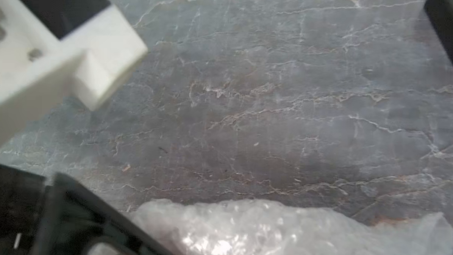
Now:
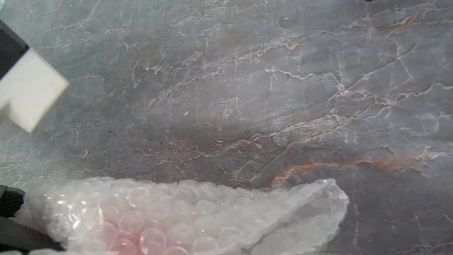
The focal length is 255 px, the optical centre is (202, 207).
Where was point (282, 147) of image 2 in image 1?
[371, 198]
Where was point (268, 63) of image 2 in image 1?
[351, 110]
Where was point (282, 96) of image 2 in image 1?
[369, 146]
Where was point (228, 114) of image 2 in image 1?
[306, 153]
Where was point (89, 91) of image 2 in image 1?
[135, 100]
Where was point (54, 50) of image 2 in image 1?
hidden
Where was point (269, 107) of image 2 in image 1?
[355, 154]
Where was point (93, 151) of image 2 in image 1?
[138, 165]
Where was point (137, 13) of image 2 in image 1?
[196, 31]
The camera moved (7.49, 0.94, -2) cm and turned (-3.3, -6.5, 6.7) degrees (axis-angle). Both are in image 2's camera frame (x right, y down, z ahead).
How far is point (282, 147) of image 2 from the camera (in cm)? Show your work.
Same point in image 1: (371, 198)
Lens distortion: small
With the camera's turn undone = (371, 198) rotated by (3.3, 6.5, -6.7) degrees = (414, 158)
Parallax in x = 414 - 282 = 132 px
Pixels from centre = 414 - 202 = 212 px
Depth = (focal length * move right - pixels from centre * move ahead) / parallax = (255 * 7.49 - 212 * (-2)) / 132 = (1909.95 - (-424)) / 132 = 2333.95 / 132 = 17.7 cm
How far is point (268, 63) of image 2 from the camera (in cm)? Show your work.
Same point in image 1: (351, 110)
Lens distortion: small, but non-square pixels can throw off triangulation
Depth by eye ≈ 19.6 cm
